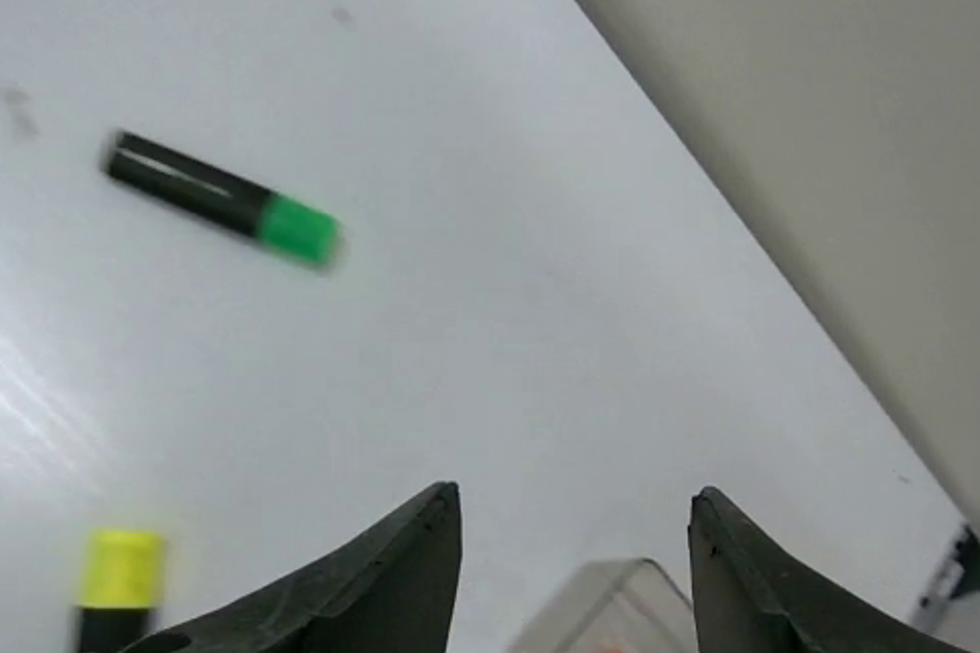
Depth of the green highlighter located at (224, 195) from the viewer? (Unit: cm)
37.8 cm from the camera.
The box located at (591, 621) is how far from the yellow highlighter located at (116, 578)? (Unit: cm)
My estimate is 22.8 cm.
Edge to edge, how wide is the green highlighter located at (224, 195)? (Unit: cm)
roughly 2.5 cm
